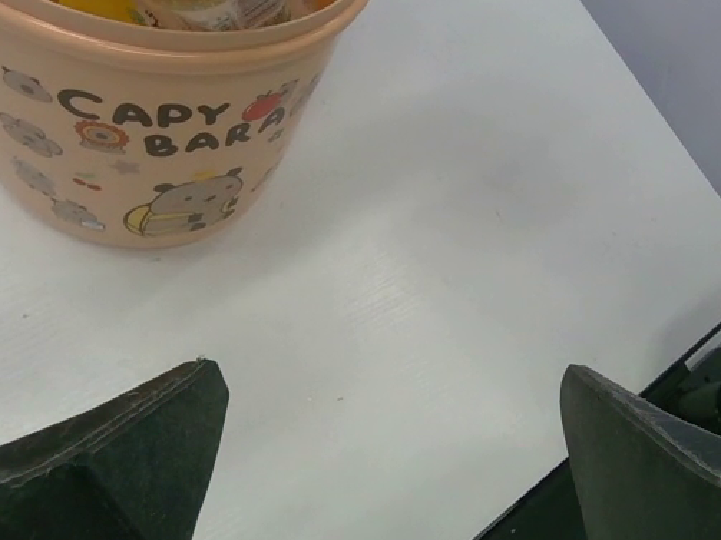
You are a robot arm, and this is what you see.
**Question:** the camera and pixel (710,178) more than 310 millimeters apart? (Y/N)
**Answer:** Y

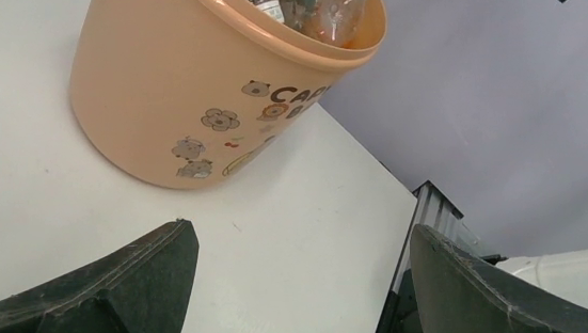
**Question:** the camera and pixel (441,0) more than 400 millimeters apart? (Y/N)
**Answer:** Y

